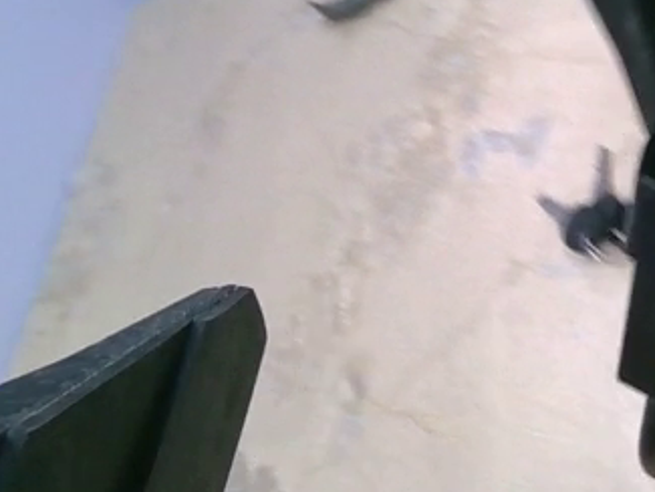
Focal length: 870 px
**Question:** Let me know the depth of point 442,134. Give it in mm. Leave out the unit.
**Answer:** 497

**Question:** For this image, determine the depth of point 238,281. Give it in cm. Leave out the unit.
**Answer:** 57.0

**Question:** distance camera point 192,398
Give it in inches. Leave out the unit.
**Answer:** 5.2

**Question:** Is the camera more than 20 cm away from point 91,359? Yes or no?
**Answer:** No

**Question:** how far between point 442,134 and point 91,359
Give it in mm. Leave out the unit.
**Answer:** 399

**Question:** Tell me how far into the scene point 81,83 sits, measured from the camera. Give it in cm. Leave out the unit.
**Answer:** 84.3

